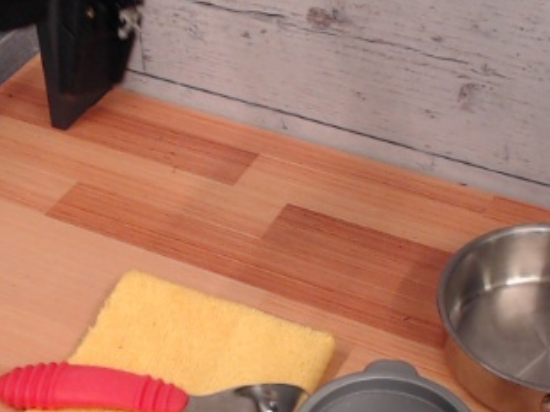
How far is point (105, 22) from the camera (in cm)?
37.9
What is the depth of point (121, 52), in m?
0.41
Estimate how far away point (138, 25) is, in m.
0.38
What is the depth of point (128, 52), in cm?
40.3
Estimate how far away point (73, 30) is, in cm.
38.0
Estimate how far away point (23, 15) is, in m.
0.44
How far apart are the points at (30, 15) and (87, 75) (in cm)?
5.8
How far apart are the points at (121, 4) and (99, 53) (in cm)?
3.5
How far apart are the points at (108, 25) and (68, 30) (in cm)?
1.6
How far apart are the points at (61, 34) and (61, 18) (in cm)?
0.7
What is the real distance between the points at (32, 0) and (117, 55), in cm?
5.8
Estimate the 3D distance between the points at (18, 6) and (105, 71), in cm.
5.7
